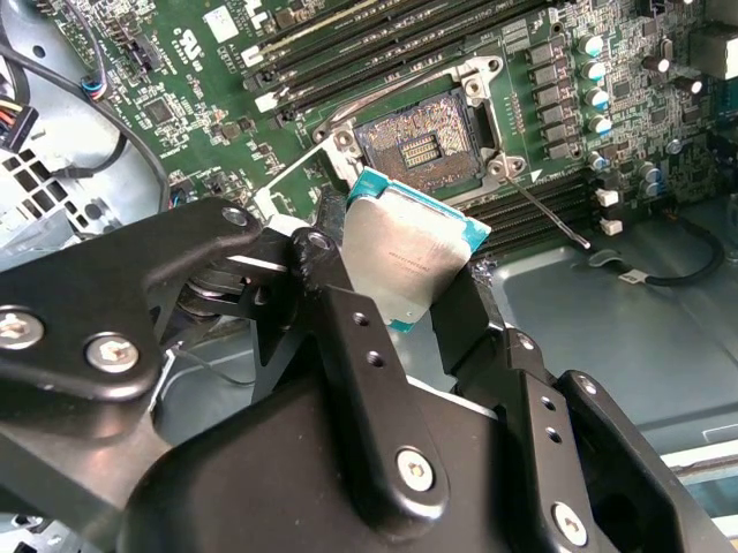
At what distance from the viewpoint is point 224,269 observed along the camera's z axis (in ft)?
0.348

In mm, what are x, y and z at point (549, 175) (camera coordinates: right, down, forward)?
(103, -56, 257)

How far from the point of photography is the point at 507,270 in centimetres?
29.1

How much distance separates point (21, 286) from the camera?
0.064m

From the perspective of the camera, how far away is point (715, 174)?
0.254 metres

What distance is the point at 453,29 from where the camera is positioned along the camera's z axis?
214 mm

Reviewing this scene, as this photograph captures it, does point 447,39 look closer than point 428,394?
No

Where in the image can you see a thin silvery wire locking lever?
(548, 209)

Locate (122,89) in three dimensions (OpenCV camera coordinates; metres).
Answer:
(-0.126, -0.096, 0.233)

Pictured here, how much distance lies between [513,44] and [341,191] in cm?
11.6

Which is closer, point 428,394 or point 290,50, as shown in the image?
point 428,394

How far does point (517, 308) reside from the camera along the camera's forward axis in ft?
0.870

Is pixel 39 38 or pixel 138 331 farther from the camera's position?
pixel 39 38

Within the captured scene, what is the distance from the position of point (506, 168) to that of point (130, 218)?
0.753 ft

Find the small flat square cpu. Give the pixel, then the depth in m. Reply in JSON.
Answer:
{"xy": [407, 252], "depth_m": 0.142}

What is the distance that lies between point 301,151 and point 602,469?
0.208m

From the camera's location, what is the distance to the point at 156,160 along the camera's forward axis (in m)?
0.246

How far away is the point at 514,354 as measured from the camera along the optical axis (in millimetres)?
113

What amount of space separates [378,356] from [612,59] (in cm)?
22.0
